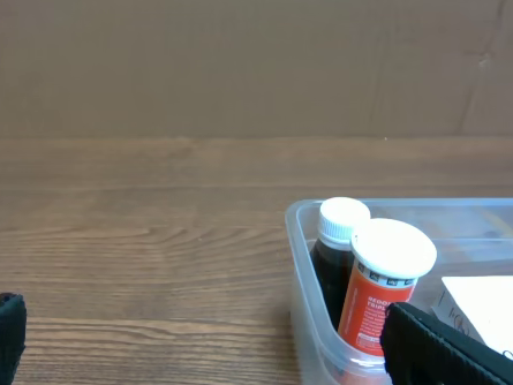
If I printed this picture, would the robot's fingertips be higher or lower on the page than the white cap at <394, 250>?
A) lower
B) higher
A
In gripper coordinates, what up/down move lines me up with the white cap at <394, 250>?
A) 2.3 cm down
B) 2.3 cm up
A
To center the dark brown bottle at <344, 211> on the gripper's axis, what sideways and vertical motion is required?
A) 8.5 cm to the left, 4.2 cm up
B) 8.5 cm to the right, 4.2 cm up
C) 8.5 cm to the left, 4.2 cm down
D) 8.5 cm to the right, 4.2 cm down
D
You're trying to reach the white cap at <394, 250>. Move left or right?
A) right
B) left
A
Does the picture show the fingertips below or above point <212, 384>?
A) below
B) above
B
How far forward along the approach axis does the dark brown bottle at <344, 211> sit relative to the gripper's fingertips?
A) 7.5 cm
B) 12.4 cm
B
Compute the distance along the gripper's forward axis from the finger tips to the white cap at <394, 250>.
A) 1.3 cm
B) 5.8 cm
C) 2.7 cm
B
